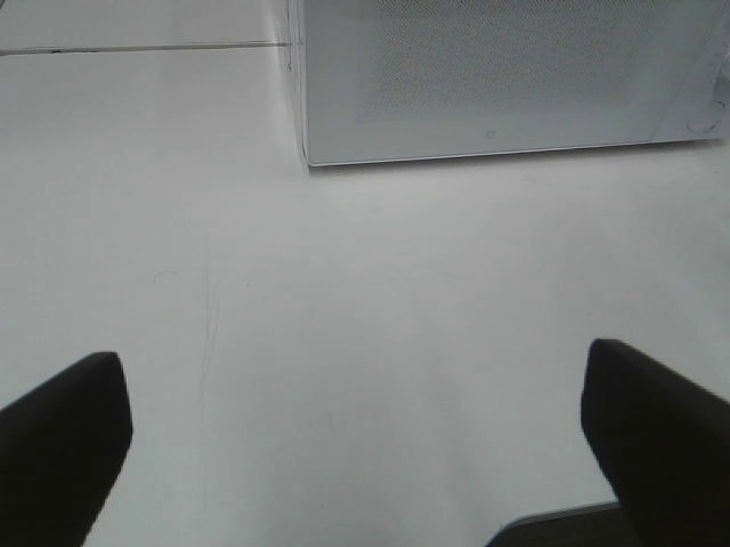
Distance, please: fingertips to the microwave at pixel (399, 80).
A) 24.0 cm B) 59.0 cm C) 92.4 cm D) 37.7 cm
D
